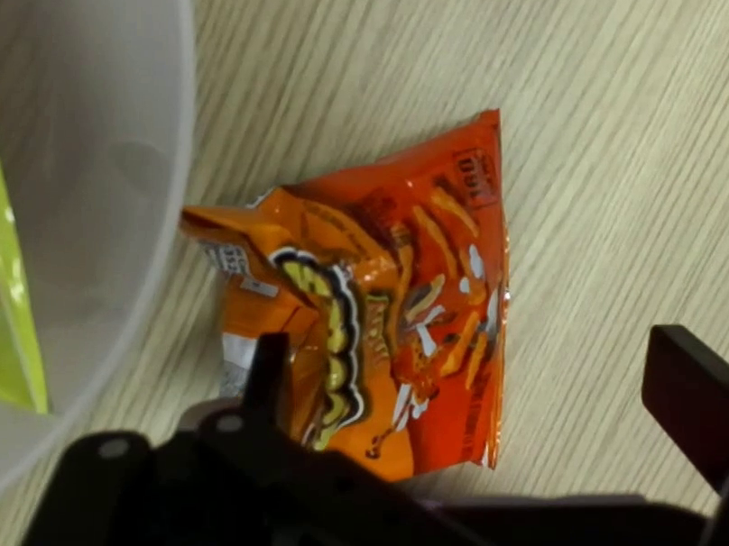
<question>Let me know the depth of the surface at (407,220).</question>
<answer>166 millimeters.</answer>
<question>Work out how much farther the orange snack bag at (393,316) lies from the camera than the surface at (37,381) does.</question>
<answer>40 millimeters.</answer>
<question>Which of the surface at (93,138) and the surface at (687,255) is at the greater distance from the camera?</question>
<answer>The surface at (687,255).</answer>
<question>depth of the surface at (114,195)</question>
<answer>180 millimeters.</answer>
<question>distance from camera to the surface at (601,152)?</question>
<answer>223 millimeters.</answer>
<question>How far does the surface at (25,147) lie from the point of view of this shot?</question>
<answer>186 millimeters.</answer>
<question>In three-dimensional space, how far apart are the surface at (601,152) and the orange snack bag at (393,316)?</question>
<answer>106 millimeters.</answer>
